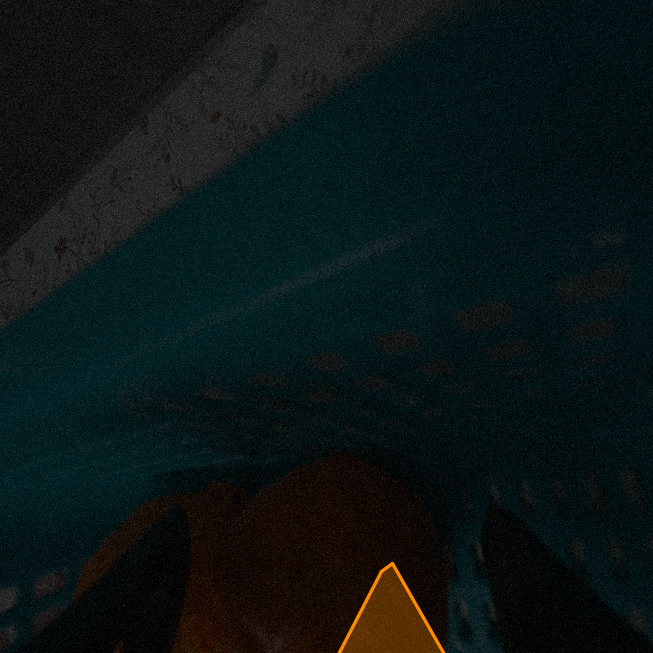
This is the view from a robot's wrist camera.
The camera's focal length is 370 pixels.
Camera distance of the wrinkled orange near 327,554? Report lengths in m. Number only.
0.084
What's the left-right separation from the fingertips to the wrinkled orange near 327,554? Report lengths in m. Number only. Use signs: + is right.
-0.004
